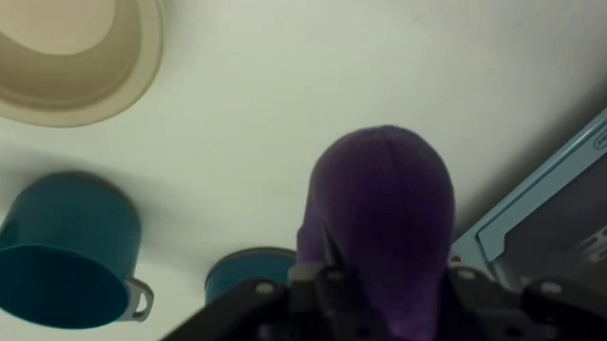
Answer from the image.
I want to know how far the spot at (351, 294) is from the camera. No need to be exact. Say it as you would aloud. twelve centimetres
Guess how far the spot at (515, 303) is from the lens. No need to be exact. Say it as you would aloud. twelve centimetres
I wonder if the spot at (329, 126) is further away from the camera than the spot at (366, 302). yep
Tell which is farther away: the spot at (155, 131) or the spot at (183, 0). the spot at (155, 131)
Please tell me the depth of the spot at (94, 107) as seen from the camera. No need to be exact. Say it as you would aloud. thirty-two centimetres
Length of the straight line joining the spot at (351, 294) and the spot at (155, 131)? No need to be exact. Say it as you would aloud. twenty-nine centimetres
